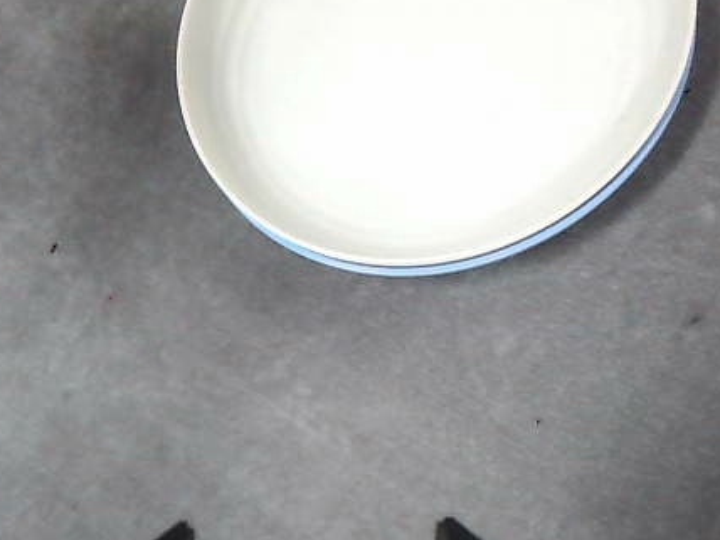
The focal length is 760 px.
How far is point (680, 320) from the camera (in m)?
0.271
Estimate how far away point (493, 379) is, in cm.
28.5
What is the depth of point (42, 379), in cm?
34.4
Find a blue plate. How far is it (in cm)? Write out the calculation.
Location: (441, 266)
Endpoints: (184, 120), (670, 120)
Size in the image = 670 - 184 = 486 px
True size ~ 18.6 cm
Distance = focal length * true size / size in the image = 760 * 18.6 / 486 = 29.1 cm
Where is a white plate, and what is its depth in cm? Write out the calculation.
Location: (433, 100)
Endpoints: (184, 120), (670, 120)
Size in the image = 670 - 184 = 486 px
True size ~ 18.6 cm
Distance = focal length * true size / size in the image = 760 * 18.6 / 486 = 29.1 cm
